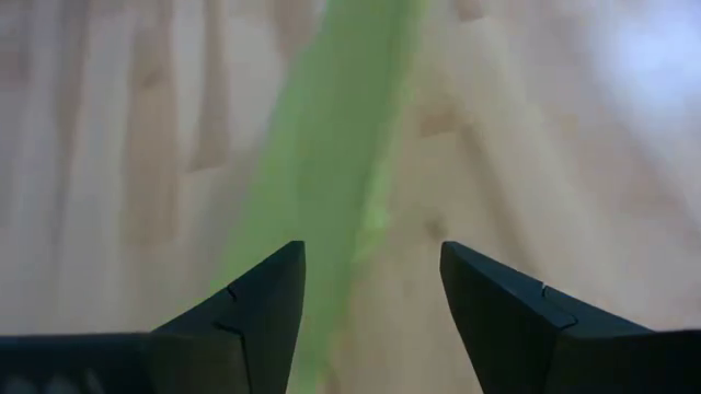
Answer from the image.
Query: Does the green cloth seen at x=330, y=164 lie left or right of the jaws?
Result: left
Query: Along the gripper's pointing direction, how far is the fingertip plane from the green cloth seen at x=330, y=164?
Result: approximately 0.148 m
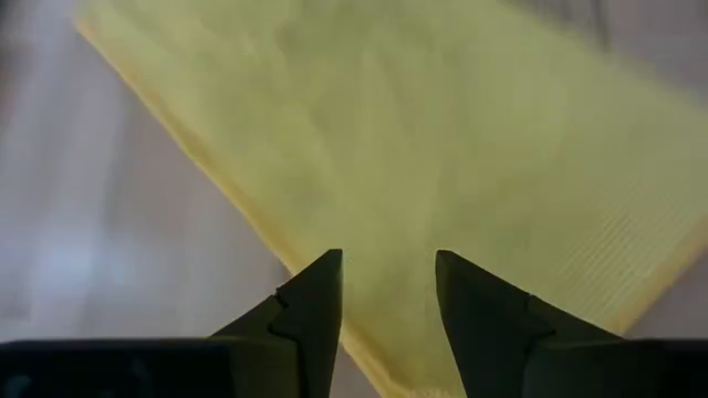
Query: Does the yellow weave seen at x=420, y=144 lie left or right of the jaws?
Result: right
Query: Along the gripper's pointing direction, how far is the fingertip plane from the yellow weave seen at x=420, y=144?
Result: approximately 0.054 m
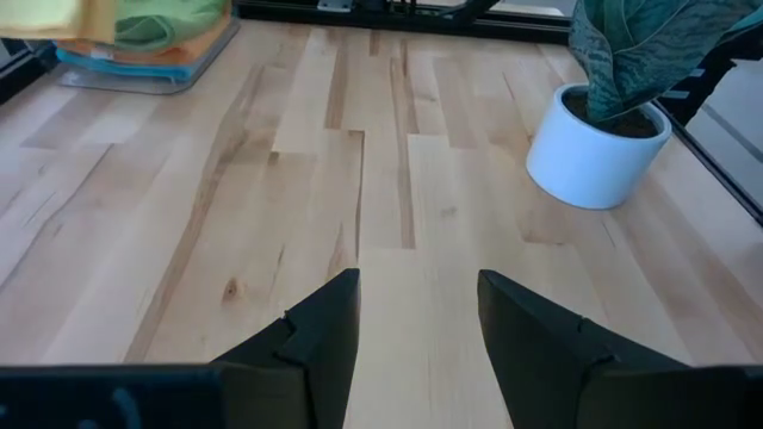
Query: Does the orange towel seen at x=144, y=55 lie left or right of the jaws?
Result: left
Query: Along the gripper's pointing direction, how far is the fingertip plane from the orange towel seen at x=144, y=55?
Result: approximately 0.345 m
